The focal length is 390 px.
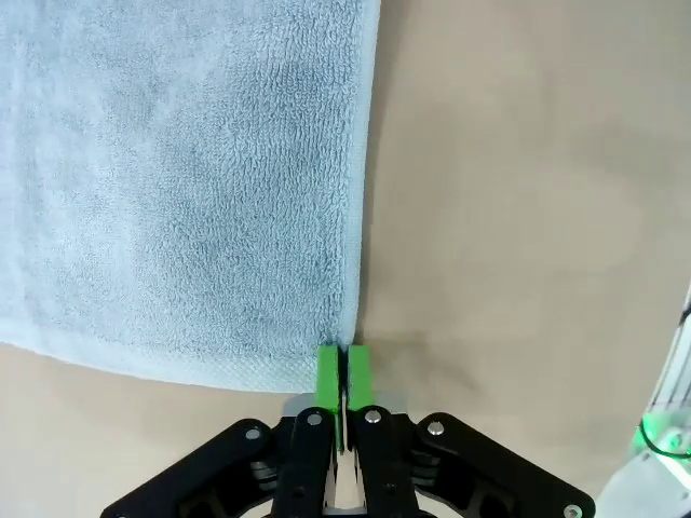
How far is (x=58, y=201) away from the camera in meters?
0.144

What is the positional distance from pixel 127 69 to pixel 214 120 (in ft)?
0.157

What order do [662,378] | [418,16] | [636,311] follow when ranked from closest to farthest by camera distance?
[418,16] → [636,311] → [662,378]

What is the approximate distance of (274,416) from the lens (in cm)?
16.6

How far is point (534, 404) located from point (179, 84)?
0.673ft

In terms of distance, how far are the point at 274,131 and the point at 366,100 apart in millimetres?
35

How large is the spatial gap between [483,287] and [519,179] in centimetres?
4.4

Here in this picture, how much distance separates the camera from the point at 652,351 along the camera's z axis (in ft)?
0.499

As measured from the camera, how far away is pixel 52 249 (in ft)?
0.493

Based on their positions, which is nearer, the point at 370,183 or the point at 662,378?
the point at 370,183

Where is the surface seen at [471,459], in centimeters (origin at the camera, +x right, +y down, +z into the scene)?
(3.3, 5.0, 9.0)

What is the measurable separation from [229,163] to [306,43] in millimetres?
53

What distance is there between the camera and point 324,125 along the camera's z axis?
134mm

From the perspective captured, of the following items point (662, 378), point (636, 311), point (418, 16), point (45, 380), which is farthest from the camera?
point (662, 378)

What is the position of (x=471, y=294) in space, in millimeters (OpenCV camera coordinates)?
(49, 11, 148)

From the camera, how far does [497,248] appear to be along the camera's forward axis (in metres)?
0.143

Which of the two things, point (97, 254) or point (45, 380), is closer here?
point (97, 254)

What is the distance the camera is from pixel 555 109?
12.8cm

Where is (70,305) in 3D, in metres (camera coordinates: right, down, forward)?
(-0.134, 0.019, 0.157)

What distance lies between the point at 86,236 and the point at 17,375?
0.396 feet

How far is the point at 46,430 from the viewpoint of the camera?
0.602 ft

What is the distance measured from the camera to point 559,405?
161mm

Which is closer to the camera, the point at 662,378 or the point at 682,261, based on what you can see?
the point at 682,261
